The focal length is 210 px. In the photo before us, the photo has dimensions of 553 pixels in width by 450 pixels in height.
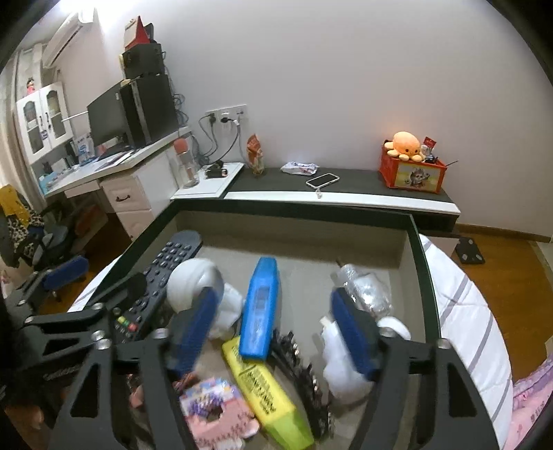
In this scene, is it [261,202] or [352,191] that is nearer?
[261,202]

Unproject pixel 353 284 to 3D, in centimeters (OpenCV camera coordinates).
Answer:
(6.6, 3.8, 16.2)

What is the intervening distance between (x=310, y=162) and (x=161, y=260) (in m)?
1.084

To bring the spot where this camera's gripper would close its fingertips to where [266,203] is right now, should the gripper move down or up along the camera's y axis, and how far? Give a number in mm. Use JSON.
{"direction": "up", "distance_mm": 72}

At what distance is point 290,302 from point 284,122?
3.451 feet

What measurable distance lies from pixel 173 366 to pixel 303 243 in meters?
0.181

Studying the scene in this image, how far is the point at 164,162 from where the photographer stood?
36.46 inches

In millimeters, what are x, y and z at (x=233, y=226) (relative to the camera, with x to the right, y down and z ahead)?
(-45, -13, 242)

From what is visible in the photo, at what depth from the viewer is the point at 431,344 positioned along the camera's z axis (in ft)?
0.210

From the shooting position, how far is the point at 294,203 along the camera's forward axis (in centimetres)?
21.0

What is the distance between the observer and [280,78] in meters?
0.845

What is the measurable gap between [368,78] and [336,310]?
3.690 ft

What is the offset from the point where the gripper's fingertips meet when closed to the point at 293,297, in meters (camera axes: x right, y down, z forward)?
(0.018, 0.018, 0.060)

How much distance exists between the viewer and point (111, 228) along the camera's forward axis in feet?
5.657

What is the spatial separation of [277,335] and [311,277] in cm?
7.3

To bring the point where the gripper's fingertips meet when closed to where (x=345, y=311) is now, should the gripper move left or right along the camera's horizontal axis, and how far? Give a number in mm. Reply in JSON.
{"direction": "right", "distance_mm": 34}

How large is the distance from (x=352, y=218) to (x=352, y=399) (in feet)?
0.518

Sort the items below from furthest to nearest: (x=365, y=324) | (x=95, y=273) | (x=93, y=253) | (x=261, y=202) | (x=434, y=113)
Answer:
1. (x=93, y=253)
2. (x=95, y=273)
3. (x=434, y=113)
4. (x=261, y=202)
5. (x=365, y=324)

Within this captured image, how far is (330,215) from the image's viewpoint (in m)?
0.203

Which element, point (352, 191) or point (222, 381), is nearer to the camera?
point (222, 381)

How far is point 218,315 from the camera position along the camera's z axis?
0.502 feet

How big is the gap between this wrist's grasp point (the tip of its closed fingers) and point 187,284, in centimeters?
6.0

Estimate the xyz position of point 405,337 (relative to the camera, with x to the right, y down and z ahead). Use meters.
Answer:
(0.075, 0.057, 0.094)

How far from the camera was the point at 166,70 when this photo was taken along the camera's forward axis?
0.813 m

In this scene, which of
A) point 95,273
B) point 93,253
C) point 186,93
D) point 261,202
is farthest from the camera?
point 93,253

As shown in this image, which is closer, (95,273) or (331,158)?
(331,158)

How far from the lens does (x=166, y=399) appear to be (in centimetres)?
4.3
